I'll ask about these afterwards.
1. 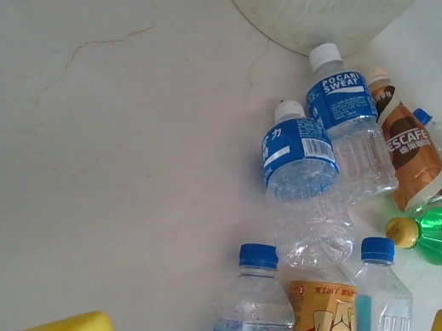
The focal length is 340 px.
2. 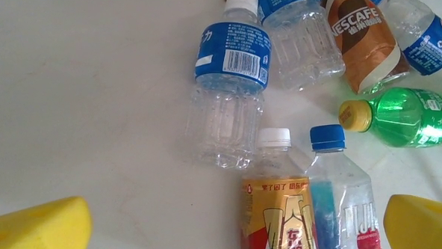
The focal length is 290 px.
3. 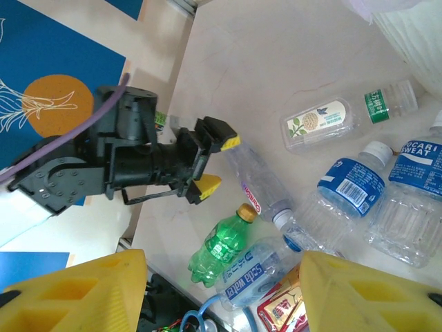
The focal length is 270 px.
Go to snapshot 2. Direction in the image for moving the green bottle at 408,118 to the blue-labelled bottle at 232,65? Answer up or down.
Up
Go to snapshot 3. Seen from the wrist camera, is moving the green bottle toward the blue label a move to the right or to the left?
Right
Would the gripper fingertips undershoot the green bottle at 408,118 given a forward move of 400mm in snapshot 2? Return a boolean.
False
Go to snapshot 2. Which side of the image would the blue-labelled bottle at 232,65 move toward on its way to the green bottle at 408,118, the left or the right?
Right
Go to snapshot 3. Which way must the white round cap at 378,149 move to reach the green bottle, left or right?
Left
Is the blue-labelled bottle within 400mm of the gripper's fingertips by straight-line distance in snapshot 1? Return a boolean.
True
